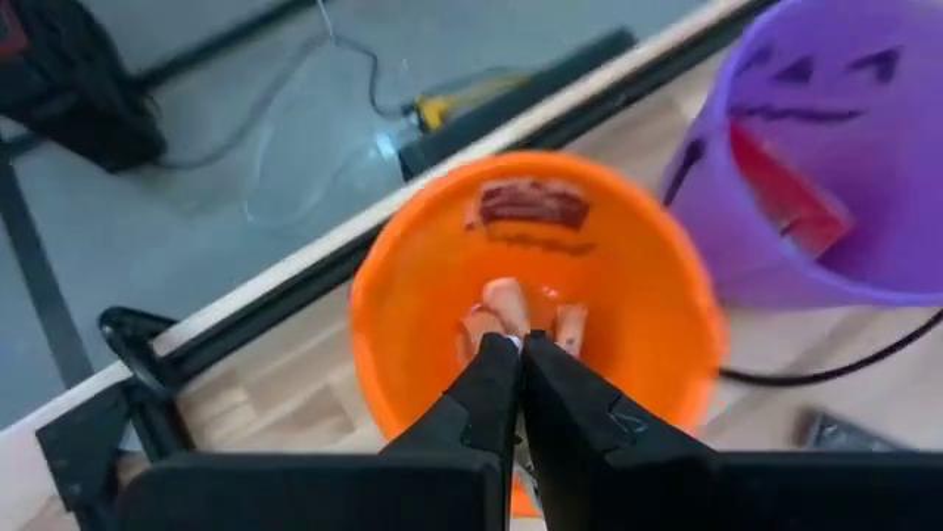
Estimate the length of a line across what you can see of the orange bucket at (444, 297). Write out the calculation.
Actual size ≈ 16.7 cm
Opposite edges: (349, 298), (711, 289)
Apparent size = √((711 - 349)² + (298 - 289)²) = 362 px
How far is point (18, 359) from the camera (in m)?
1.21
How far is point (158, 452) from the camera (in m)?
0.32
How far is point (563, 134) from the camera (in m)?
0.38
